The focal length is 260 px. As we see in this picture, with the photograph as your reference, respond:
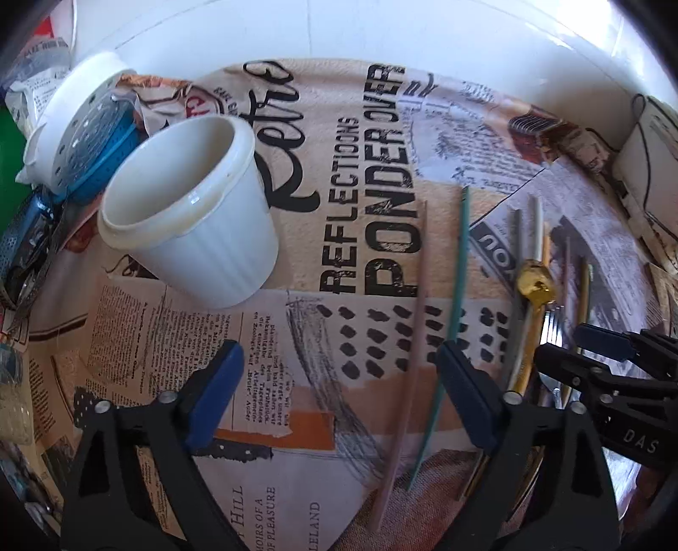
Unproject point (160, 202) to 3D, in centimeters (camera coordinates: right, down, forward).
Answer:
(-10.8, -4.2, 12.5)

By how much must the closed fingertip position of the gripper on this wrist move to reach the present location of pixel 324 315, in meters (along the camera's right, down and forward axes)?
(-0.009, -0.009, 0.029)

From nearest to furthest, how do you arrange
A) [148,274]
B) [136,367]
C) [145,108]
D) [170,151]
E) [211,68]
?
[170,151] < [136,367] < [148,274] < [145,108] < [211,68]

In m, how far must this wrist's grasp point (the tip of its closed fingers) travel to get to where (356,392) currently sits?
0.036

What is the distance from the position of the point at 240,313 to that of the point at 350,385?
0.271 ft

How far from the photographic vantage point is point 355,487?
111 millimetres

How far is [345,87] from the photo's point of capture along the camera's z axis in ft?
0.853

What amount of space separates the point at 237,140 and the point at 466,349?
17.2 cm

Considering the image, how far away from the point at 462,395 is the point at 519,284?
0.125 m

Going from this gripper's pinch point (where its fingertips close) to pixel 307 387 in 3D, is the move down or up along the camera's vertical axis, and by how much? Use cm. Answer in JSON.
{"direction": "down", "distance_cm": 3.1}

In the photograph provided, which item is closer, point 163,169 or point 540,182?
point 163,169

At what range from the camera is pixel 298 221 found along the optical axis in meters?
0.192

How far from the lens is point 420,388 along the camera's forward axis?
0.451ft

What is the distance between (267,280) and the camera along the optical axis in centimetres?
17.0

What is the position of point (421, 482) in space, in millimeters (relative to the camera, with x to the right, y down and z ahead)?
(48, 122, 110)

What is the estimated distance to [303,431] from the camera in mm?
127

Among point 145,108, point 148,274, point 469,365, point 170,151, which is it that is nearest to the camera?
point 469,365

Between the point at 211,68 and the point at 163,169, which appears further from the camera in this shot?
the point at 211,68

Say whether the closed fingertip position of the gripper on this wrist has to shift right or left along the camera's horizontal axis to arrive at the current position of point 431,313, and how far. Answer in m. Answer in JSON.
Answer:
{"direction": "right", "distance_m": 0.059}

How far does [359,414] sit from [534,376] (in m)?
0.125

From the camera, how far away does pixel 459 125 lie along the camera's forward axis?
0.262m

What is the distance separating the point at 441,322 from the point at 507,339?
0.052 metres

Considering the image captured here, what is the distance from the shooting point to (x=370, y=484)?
11.2 centimetres

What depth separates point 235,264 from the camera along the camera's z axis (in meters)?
0.130

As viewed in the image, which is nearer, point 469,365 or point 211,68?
point 469,365

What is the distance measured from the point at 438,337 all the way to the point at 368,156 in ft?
0.559

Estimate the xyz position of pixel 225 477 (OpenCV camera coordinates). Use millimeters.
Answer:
(-70, 125, 110)
